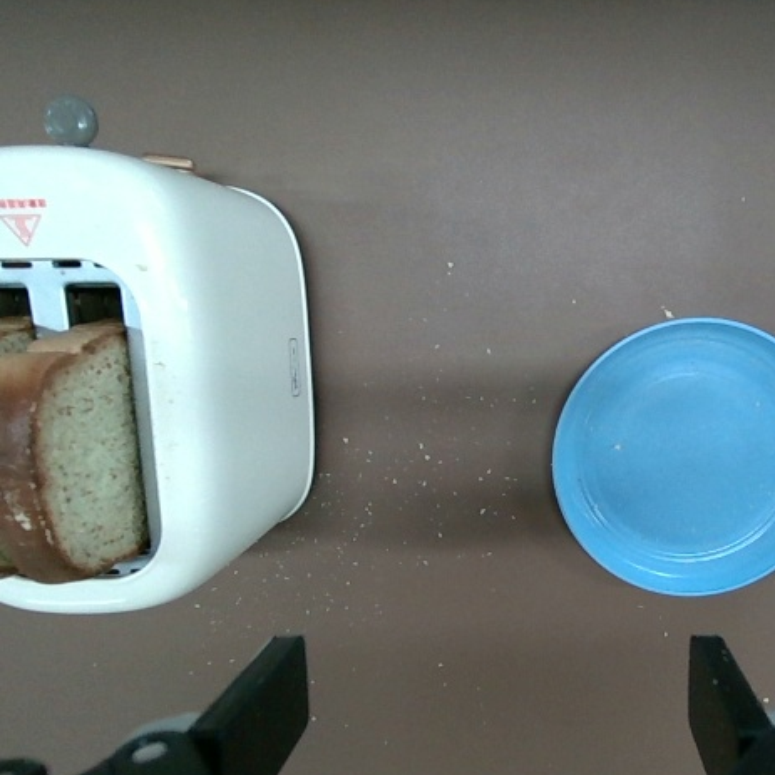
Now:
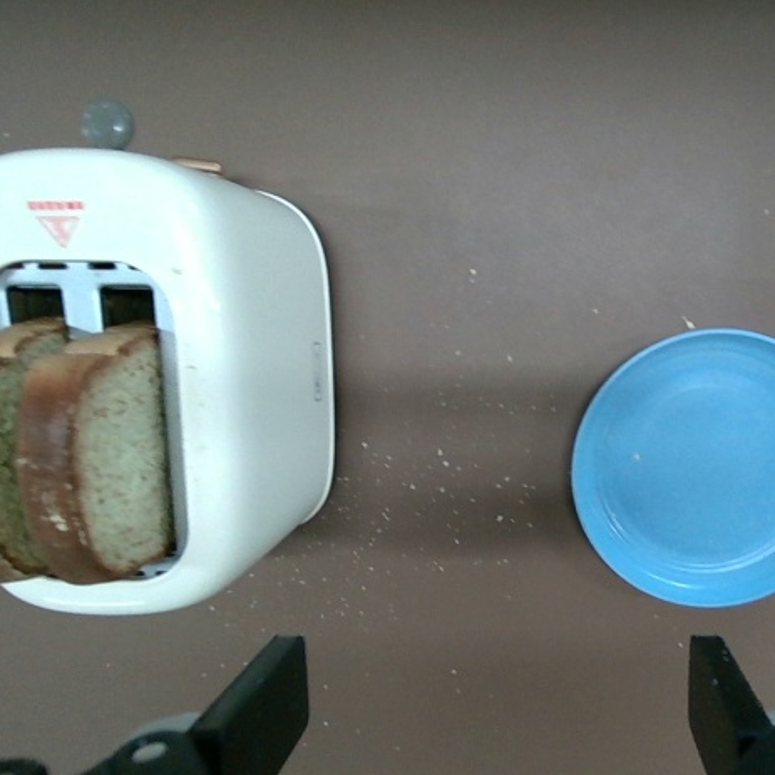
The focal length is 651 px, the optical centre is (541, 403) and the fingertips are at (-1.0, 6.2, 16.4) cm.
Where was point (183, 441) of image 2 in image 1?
[154, 438]
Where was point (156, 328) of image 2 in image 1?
[124, 326]
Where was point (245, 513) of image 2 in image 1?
[220, 509]
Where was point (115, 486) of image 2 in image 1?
[83, 485]
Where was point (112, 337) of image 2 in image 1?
[78, 335]
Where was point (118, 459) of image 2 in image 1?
[85, 457]
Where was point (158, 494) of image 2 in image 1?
[129, 492]
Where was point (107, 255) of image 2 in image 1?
[72, 253]
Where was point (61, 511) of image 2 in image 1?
[25, 510]
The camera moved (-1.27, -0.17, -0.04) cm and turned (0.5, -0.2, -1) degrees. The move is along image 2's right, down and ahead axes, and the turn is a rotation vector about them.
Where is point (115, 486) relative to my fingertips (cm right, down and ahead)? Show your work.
Same point in image 1: (83, 485)
Lens distortion: small
Without the rotation = (83, 485) rotated by (-0.5, 0.2, 1) degrees = (84, 483)
Disparity in x = 84 - 115 = -31 px
Pixels from centre = 84 - 541 = -457 px
Depth = (focal length × move right - pixels from centre × move ahead) / disparity = (651 × (-1.27) - (-457) × (-0.04)) / (-31) = (-826.77 - 18.28) / (-31) = -845.05 / (-31) = 27.3 cm
Right of the camera ≈ -18.1 cm
Down from the camera ≈ 3.5 cm
From the fingertips = (right, down, depth) - fingertips = (-18.1, 3.5, 27.3) - (-1.0, 6.2, 16.4) = (-17.1, -2.7, 10.9) cm
If I closed now, would that point be between the fingertips? no
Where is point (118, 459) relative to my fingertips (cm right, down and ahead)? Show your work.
Same point in image 1: (85, 457)
Lens distortion: small
Without the rotation = (85, 457) rotated by (-0.5, 0.2, 1) degrees = (87, 455)
Disparity in x = 87 - 118 = -31 px
Pixels from centre = 87 - 541 = -454 px
Depth = (focal length × move right - pixels from centre × move ahead) / disparity = (651 × (-1.27) - (-454) × (-0.04)) / (-31) = (-826.77 - 18.16) / (-31) = -844.93 / (-31) = 27.3 cm
Right of the camera ≈ -18.0 cm
Down from the camera ≈ 2.4 cm
From the fingertips = (right, down, depth) - fingertips = (-18.0, 2.4, 27.3) - (-1.0, 6.2, 16.4) = (-17.0, -3.8, 10.9) cm
If I closed now, would that point be between the fingertips? no
